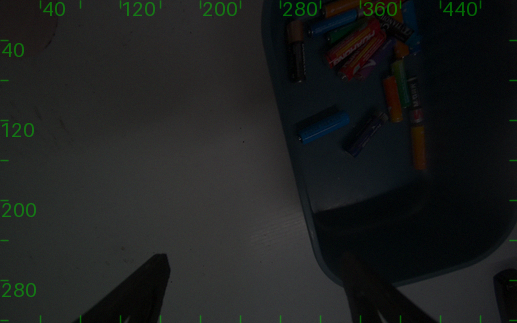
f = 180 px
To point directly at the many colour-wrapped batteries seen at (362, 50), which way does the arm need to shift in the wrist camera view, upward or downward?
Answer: Up in the wrist-cam view.
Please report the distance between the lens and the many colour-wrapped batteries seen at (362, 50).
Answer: Maybe 16.4 centimeters.
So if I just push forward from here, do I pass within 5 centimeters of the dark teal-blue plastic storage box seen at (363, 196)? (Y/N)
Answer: N.
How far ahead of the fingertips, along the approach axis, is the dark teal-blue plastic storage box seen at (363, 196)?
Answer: Looks like 10.2 centimeters.
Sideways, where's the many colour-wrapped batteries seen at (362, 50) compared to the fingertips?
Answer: From here, 9.6 centimeters right.
